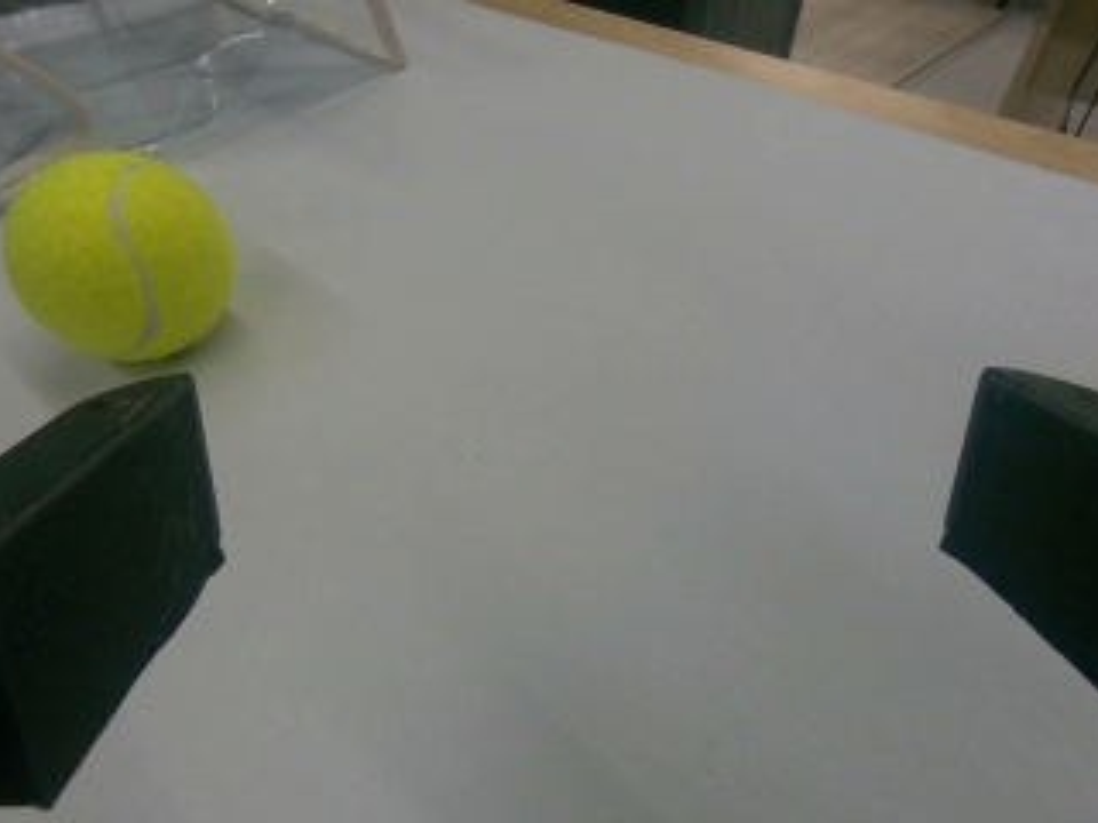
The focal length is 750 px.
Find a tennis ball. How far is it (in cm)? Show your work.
Location: (118, 234)
Edge pixels: (118, 152), (118, 358)
Span in the image = 358 - 152 = 206 px
True span ≈ 6.2 cm
Distance from the camera = focal length * true span / span in the image = 750 * 6.2 / 206 = 22.6 cm
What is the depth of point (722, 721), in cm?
16.8
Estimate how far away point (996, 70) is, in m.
2.07
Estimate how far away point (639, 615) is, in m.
0.19
